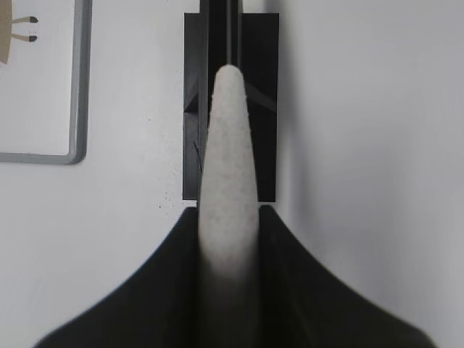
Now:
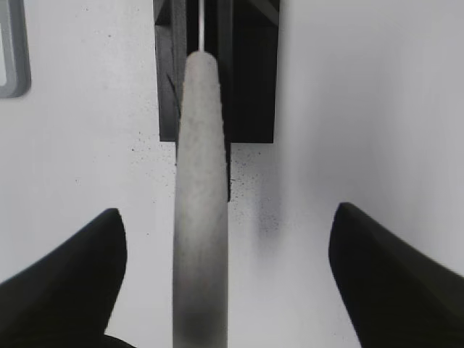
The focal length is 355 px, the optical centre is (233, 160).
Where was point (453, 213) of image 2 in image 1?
[433, 267]
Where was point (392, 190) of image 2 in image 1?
[377, 245]
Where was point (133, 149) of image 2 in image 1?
[159, 206]
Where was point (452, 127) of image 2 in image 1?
[421, 192]
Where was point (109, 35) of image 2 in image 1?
[149, 119]
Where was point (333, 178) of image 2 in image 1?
[325, 234]
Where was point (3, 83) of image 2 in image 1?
[66, 153]
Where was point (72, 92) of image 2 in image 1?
[117, 161]
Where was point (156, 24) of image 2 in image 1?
[185, 111]
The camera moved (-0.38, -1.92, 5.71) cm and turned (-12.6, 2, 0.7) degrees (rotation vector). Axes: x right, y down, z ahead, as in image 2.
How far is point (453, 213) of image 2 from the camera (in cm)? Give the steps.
Same point in image 1: (433, 267)
Lens distortion: small
Without the rotation = (433, 267) rotated by (12.6, -2, -0.7) degrees = (410, 183)
Disparity in x = 410 − 453 = -43 px
Pixels from centre = 410 − 233 = 177 px
Depth = (focal length × move right − pixels from centre × move ahead) / disparity = (355 × (-0.38) − 177 × 5.71) / (-43) = (-134.9 − 1010.67) / (-43) = -1145.57 / (-43) = 26.6 cm
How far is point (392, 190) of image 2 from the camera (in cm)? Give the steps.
Same point in image 1: (377, 245)
Lens distortion: small
Without the rotation = (377, 245) rotated by (12.6, -2, -0.7) degrees = (360, 163)
Disparity in x = 360 − 392 = -32 px
Pixels from centre = 360 − 233 = 127 px
Depth = (focal length × move right − pixels from centre × move ahead) / disparity = (355 × (-0.38) − 127 × 5.71) / (-32) = (-134.9 − 725.17) / (-32) = -860.07 / (-32) = 26.9 cm
